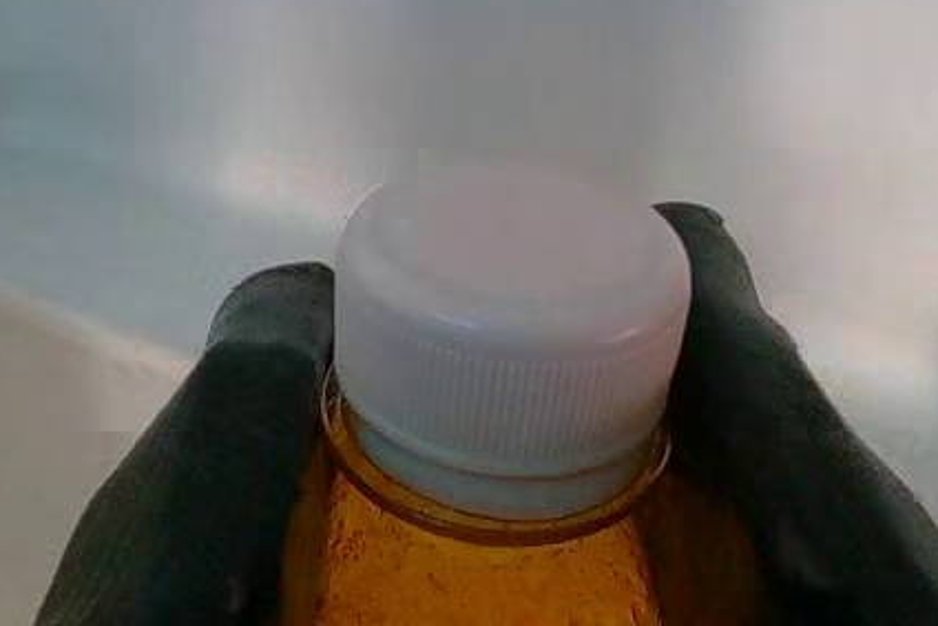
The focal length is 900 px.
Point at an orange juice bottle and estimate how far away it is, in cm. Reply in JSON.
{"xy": [514, 299], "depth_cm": 6.4}
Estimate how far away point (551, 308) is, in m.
0.064
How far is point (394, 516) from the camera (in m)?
0.071
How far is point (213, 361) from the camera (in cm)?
7.2
